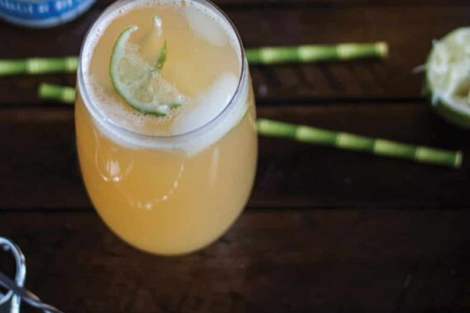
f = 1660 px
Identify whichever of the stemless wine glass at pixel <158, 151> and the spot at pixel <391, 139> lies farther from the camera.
The spot at pixel <391, 139>
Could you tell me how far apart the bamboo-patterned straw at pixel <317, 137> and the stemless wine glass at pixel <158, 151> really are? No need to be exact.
Approx. 136 millimetres
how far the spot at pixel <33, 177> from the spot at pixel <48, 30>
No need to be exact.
Approx. 78 millimetres
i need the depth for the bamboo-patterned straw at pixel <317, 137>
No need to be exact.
Approx. 777 millimetres
